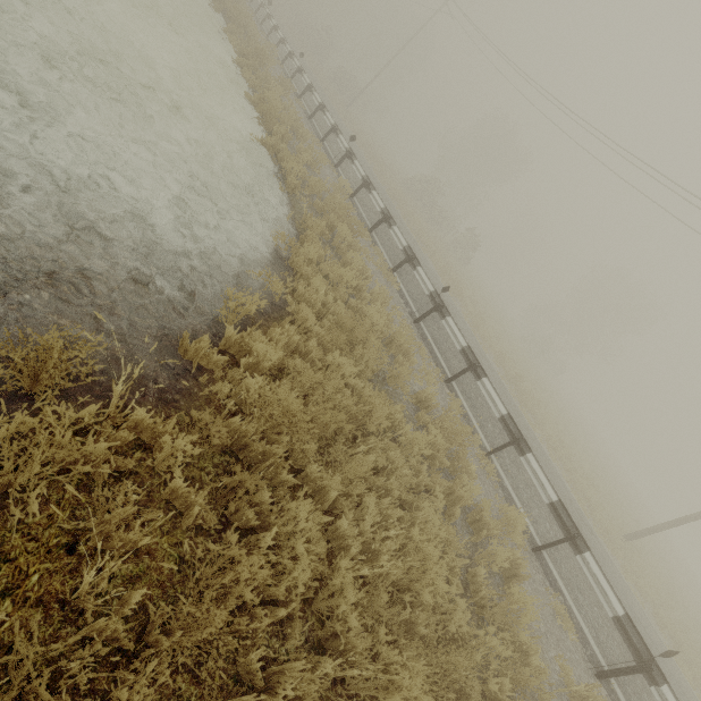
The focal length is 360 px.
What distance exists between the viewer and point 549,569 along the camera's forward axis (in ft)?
23.5

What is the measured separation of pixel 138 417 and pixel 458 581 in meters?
4.30

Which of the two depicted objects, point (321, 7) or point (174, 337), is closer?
point (174, 337)

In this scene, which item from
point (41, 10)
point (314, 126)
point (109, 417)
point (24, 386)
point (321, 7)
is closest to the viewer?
point (24, 386)

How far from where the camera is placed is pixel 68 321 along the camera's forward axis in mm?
3013

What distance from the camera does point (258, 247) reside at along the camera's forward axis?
6370 millimetres

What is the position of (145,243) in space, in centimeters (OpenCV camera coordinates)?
(-242, -127, 431)

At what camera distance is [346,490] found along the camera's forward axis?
407cm

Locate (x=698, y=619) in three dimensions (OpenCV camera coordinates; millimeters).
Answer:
(19359, 15005, 20047)

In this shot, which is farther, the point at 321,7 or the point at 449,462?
the point at 321,7

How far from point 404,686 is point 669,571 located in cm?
2955

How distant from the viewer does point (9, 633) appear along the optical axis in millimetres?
1692

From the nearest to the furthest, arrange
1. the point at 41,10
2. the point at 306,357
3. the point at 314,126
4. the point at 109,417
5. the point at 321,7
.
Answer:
the point at 109,417 < the point at 306,357 < the point at 41,10 < the point at 314,126 < the point at 321,7

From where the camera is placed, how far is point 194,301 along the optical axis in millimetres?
4331

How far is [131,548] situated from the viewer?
2.34 m

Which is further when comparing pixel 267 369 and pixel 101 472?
pixel 267 369

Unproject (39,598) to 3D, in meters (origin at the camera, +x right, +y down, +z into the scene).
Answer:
(-1.68, 1.34, 1.95)

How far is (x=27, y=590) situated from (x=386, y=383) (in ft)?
17.5

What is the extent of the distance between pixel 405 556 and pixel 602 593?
5.23 metres

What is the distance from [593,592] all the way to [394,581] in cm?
728
